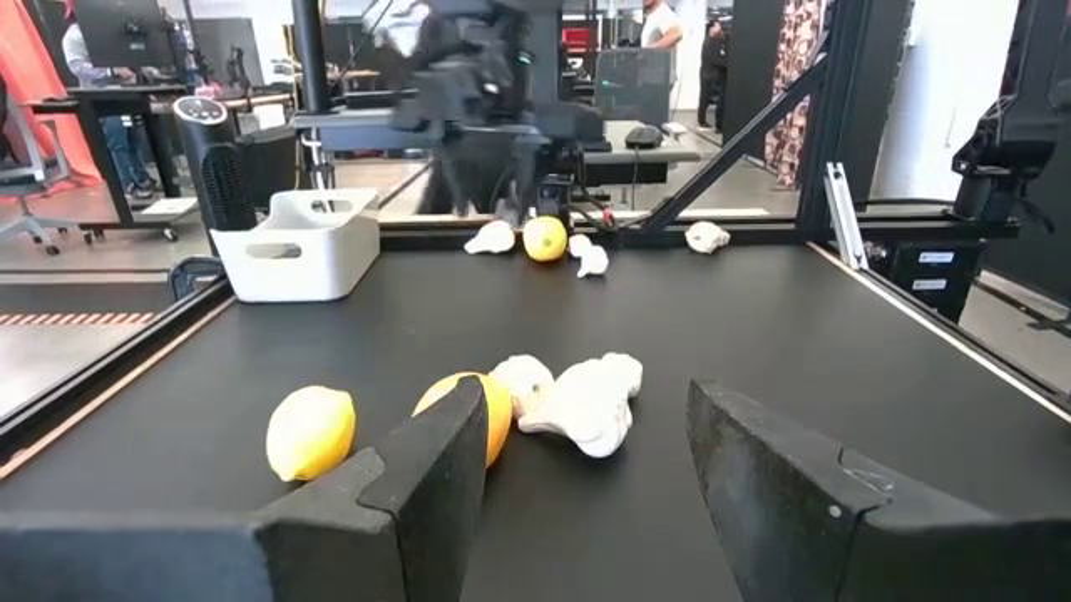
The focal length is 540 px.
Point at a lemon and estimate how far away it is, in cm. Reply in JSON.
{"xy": [313, 417], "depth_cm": 32.9}
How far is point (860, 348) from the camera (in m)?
0.472
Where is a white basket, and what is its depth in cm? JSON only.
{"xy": [295, 260], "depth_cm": 58.1}
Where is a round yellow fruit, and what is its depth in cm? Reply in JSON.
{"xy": [544, 234], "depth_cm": 67.6}
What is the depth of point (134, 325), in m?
2.619
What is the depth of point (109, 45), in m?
3.453
